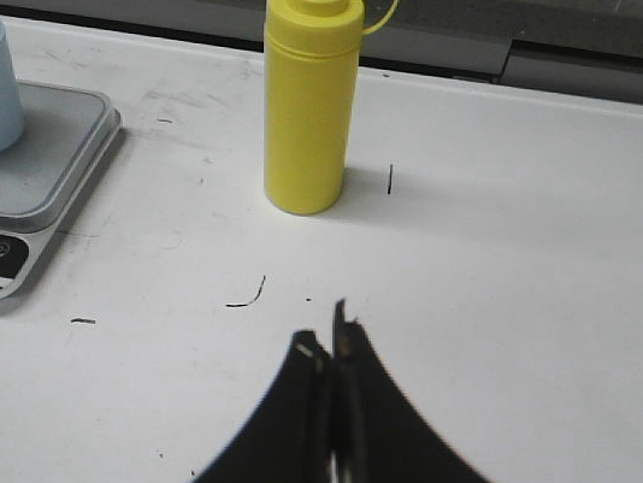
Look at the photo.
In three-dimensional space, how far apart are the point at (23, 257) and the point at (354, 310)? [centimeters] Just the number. 22.4
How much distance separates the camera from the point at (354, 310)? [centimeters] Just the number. 41.1
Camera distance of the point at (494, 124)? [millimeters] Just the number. 556
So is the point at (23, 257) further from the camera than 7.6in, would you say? Yes.
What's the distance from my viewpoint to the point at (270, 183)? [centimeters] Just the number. 45.5
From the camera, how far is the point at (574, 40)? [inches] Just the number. 21.4
